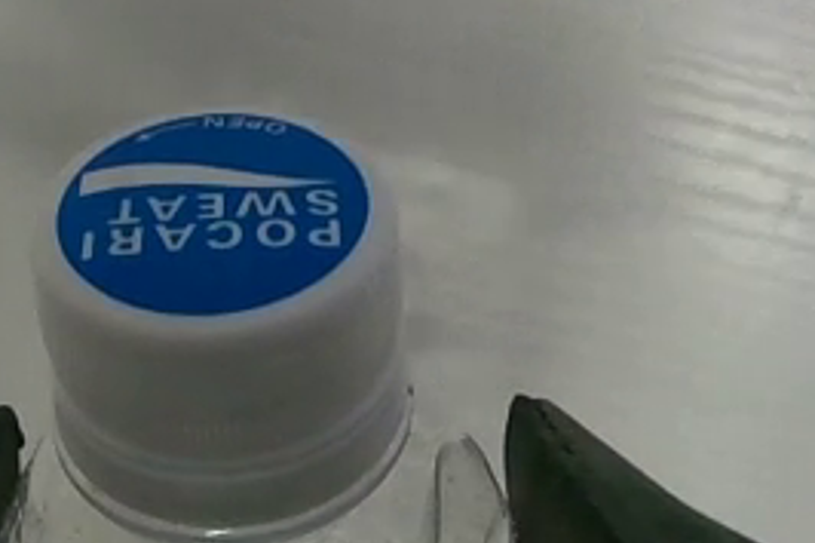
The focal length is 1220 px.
I'd like the distance from the camera to the white cap at (216,246). Measure in meters. Just the number. 0.110
How far should the jaws open to grab the white cap at (216,246) in meters? Just the number. 0.033
